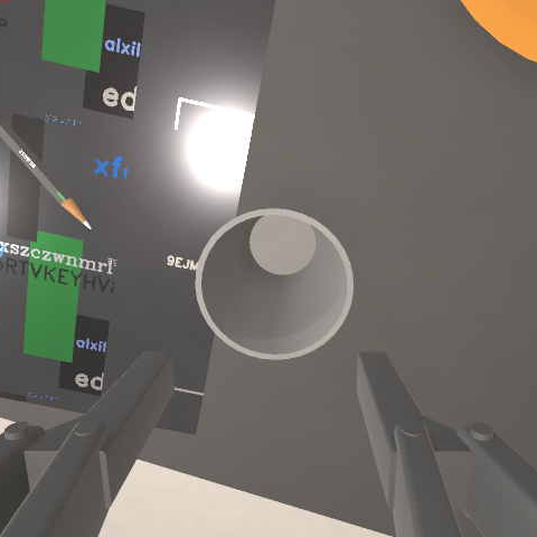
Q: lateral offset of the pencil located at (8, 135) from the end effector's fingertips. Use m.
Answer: Left: 0.185 meters
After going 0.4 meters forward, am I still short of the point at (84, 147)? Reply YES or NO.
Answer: NO
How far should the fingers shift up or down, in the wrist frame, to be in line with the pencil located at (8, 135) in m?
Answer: Up: 0.086 meters
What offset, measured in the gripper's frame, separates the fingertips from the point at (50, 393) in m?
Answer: Left: 0.191 meters, down: 0.115 meters, forward: 0.193 meters
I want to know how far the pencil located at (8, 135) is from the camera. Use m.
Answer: 0.296 meters
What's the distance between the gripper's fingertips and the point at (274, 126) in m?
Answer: 0.207 meters
